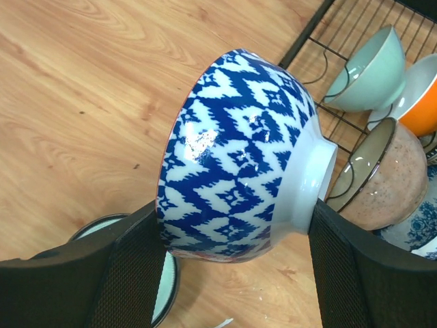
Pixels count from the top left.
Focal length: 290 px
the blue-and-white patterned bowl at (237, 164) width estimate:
0.067 m
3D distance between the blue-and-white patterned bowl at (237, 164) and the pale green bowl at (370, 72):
0.269 m
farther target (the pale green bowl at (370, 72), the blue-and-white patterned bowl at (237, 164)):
The pale green bowl
